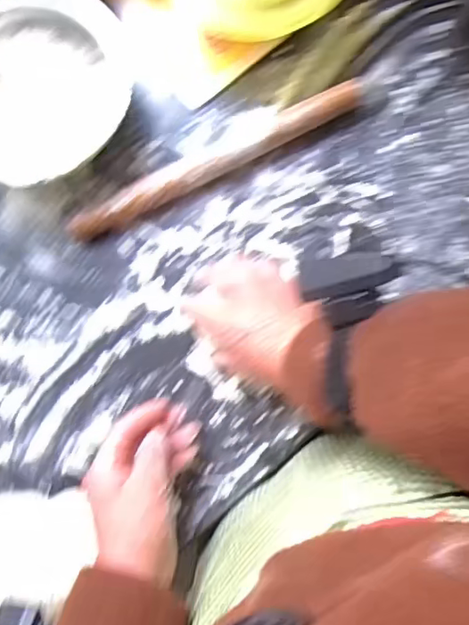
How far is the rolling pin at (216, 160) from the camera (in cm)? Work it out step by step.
Edge pixels: (71, 233), (364, 87)
Physical size ≈ 29.1 cm
Size in the image = √((364 − 71)² + (233 − 87)²) = 327 px
Focal length ≈ 570 px
Depth = focal length × physical size ÷ size in the image = 570 × 29.1 ÷ 327 = 50.7 cm
